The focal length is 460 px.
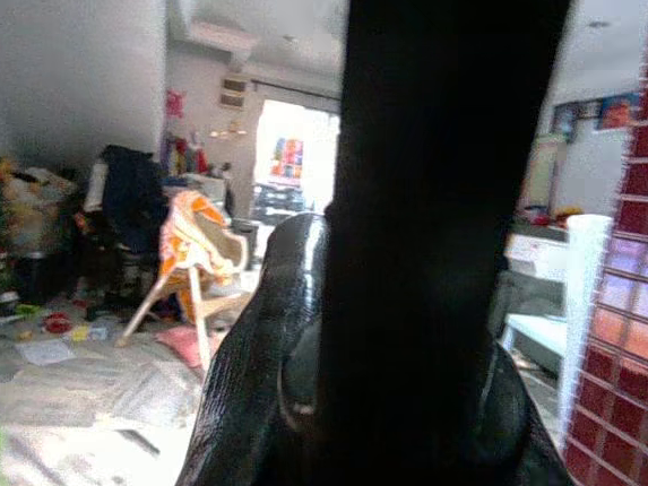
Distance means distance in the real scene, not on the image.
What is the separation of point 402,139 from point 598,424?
707mm

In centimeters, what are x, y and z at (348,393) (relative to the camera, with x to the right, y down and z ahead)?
(0.3, 2.0, 6.2)

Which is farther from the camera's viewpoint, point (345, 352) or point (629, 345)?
point (629, 345)

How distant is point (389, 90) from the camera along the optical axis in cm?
5.4

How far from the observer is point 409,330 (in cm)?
5.9

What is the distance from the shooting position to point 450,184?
0.06 meters

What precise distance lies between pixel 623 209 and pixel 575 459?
35.4 cm

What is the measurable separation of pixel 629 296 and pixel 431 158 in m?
0.67

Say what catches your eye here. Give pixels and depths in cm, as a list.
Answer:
- dark handle (439, 131): 5.4 cm

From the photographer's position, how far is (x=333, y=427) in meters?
0.06

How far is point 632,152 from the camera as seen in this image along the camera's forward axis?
0.68 m

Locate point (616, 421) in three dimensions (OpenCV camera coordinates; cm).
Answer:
(36.9, 22.4, 58.9)

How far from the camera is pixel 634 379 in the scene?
56.9cm

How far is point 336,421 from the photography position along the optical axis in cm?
6.3

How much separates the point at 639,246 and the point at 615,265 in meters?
0.04

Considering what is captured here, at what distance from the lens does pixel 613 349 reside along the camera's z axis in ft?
1.97

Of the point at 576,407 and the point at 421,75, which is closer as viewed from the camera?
the point at 421,75

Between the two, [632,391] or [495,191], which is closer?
[495,191]
